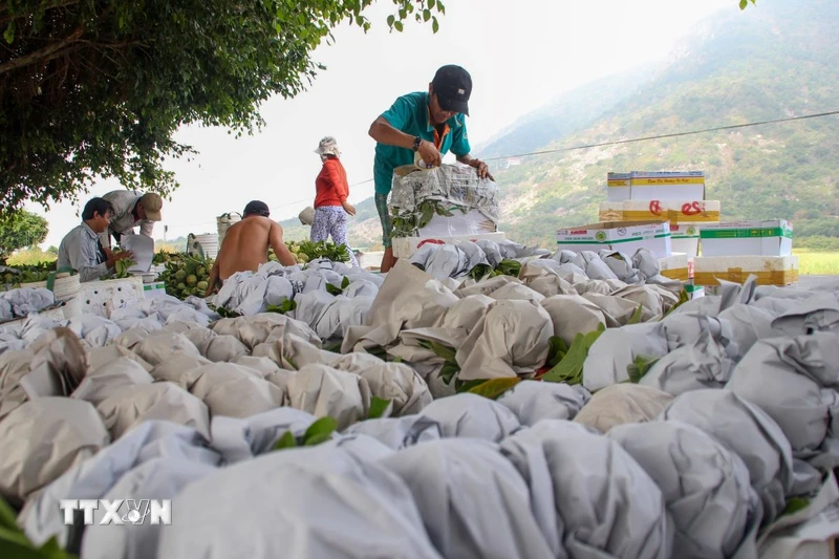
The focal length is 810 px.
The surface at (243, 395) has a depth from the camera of 1.60 m.
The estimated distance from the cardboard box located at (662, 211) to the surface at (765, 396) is 2.47 m.
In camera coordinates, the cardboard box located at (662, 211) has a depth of 3.91 m.
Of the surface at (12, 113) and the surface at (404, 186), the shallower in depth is the surface at (404, 186).
